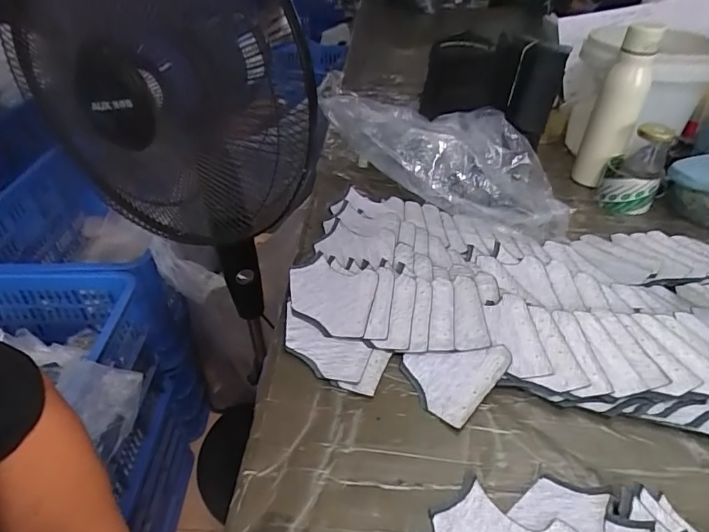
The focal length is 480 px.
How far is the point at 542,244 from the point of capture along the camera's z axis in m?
0.65

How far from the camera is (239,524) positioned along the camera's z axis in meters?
0.35

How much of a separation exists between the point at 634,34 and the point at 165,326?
99.2 centimetres

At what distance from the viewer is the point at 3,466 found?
0.30 metres

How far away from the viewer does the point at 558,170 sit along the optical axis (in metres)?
0.83

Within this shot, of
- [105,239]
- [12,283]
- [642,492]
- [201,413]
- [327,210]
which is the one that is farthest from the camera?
[105,239]

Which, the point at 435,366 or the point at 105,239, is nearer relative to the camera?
the point at 435,366

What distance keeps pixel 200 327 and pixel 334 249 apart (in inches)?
22.29

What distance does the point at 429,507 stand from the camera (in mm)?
373

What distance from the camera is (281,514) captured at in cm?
36.0

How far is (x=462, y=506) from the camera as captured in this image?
1.228 ft

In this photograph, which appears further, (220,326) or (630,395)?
(220,326)

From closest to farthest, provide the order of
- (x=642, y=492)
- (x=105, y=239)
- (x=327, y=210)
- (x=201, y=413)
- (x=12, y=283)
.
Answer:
(x=642, y=492) < (x=327, y=210) < (x=12, y=283) < (x=201, y=413) < (x=105, y=239)

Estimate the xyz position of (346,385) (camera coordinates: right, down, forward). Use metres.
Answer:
(-0.007, 0.114, 0.455)

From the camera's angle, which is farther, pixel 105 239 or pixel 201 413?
pixel 105 239

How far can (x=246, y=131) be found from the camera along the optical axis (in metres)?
0.58

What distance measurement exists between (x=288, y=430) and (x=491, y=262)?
1.084 ft

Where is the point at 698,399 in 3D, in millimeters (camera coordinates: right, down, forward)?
(321, 125, 446)

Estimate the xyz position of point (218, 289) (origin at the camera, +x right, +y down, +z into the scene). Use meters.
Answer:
(-0.269, 0.046, 0.947)

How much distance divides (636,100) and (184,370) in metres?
1.04

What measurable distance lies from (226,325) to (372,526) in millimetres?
714

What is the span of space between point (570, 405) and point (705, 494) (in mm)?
117

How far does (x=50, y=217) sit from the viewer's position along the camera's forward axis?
1.31m
